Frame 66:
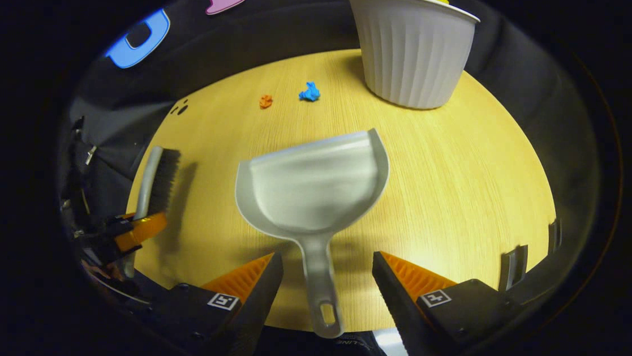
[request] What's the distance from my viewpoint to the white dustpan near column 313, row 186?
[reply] 23.5 cm, roughly.
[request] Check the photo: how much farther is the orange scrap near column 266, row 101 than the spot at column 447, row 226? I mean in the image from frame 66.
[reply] 16.1 cm.
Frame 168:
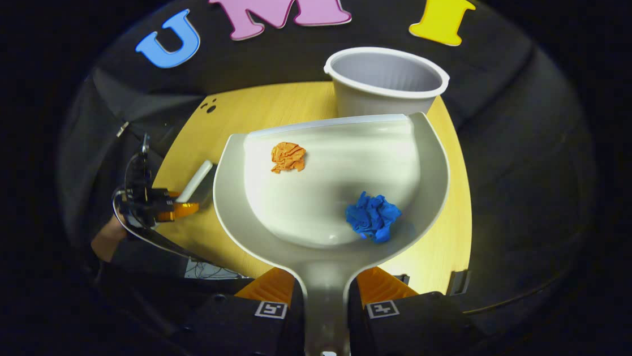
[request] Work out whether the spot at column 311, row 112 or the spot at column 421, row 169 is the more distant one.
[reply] The spot at column 311, row 112 is further away.
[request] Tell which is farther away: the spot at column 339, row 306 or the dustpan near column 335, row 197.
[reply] That's the dustpan near column 335, row 197.
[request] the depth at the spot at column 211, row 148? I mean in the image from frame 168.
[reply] Close to 36.4 cm.
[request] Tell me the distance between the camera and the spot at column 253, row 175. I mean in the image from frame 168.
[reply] 17.6 cm from the camera.
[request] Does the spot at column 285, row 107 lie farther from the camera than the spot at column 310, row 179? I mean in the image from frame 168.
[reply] yes
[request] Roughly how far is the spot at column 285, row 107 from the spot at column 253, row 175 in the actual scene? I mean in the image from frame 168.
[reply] Best guess: 26.3 cm.
